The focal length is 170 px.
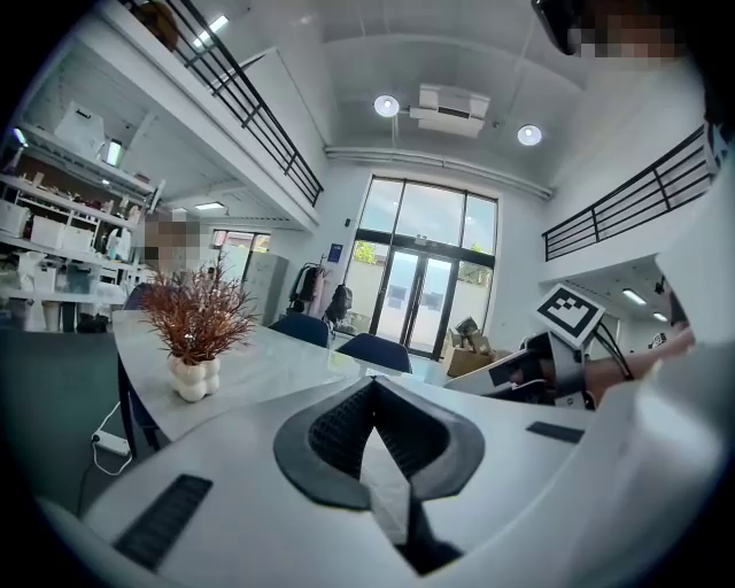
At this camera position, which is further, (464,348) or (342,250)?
(342,250)

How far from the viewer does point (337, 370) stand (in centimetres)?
59.3

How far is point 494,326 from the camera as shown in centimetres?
347.2

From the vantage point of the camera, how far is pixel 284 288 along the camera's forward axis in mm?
4200

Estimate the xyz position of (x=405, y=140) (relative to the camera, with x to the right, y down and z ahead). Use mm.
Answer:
(944, -4118, 3778)

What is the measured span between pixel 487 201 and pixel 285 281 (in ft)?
19.311

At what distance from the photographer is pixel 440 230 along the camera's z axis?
13.376 ft

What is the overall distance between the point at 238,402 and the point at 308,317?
0.753m

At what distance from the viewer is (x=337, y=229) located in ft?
13.732

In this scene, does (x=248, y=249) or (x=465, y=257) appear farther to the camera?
(x=248, y=249)

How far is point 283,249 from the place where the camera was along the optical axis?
4.349 m

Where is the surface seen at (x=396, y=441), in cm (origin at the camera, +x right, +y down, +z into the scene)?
(2.0, 11.5, 10.8)

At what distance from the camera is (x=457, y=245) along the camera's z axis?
3980 mm

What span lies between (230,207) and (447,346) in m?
6.627

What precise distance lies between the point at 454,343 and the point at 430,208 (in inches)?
132.79

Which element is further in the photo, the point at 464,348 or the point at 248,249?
the point at 248,249

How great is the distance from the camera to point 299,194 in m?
3.264
